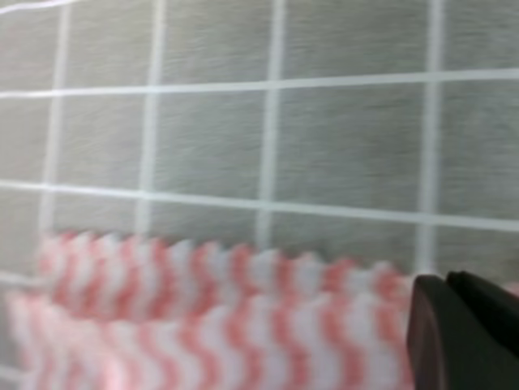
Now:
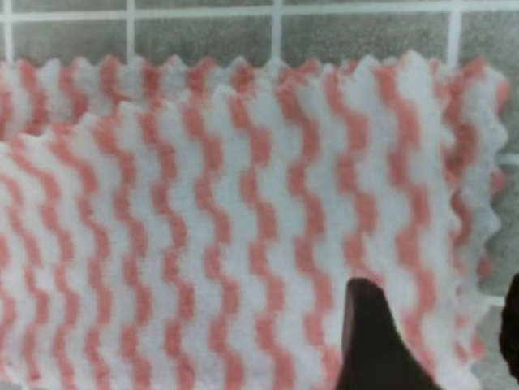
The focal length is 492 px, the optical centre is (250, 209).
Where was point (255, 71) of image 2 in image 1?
[401, 280]
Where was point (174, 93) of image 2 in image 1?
[306, 290]
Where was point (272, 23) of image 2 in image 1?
[418, 232]
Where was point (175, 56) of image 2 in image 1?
[310, 252]
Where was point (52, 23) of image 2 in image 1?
[189, 208]
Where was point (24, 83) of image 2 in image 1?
[155, 261]
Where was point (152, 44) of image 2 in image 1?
[286, 237]
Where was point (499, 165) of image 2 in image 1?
out of view
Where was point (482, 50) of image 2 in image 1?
out of view
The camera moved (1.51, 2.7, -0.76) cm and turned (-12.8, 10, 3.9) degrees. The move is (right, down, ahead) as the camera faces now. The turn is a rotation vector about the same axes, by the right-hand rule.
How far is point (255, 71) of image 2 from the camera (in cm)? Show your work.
Match in image 1: (401, 280)
Lens distortion: small
Corrected for the turn = (401, 280) rotated by (12.8, -10, -3.9) degrees = (311, 162)
Disparity in y = 162 - 71 = 91 px
Pixels from centre = 162 - 209 = -47 px
Depth = (focal length × move down - pixels from centre × move ahead) / disparity = (492 × 2.7 - (-47) × (-0.76)) / 91 = (1328.4 - 35.72) / 91 = 1292.68 / 91 = 14.2 cm
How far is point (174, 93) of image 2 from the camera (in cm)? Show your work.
Match in image 1: (306, 290)
Lens distortion: small
Corrected for the turn = (306, 290) rotated by (12.8, -10, -3.9) degrees = (221, 178)
Disparity in y = 178 - 93 = 85 px
Pixels from centre = 178 - 209 = -31 px
Depth = (focal length × move down - pixels from centre × move ahead) / disparity = (492 × 2.7 - (-31) × (-0.76)) / 85 = (1328.4 - 23.56) / 85 = 1304.84 / 85 = 15.4 cm
